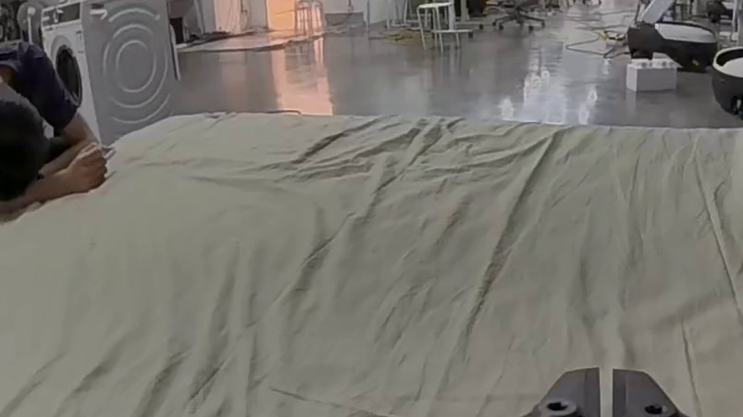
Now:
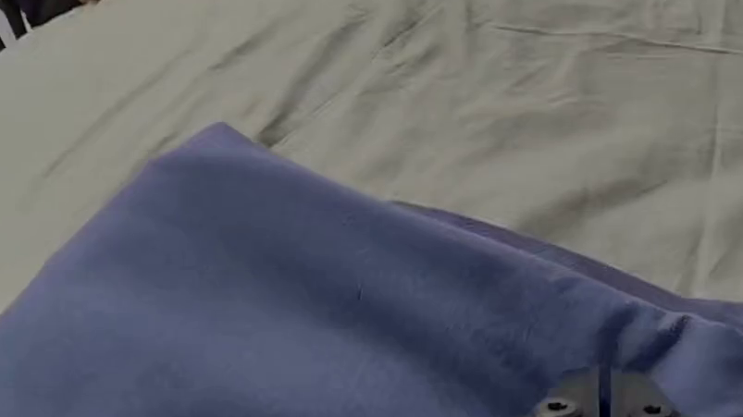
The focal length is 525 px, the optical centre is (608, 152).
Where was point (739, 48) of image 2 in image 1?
out of view
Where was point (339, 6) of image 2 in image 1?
[167, 335]
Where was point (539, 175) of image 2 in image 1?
out of view
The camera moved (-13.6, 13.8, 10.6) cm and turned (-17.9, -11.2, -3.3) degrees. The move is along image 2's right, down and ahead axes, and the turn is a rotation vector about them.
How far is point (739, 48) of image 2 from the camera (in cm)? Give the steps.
In image 1: out of view, so can't triangulate
Depth by eye: about 30.6 cm
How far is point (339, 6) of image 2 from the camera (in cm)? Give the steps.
In image 1: (167, 335)
Lens distortion: too large to triangulate
Depth by eye: about 37.7 cm
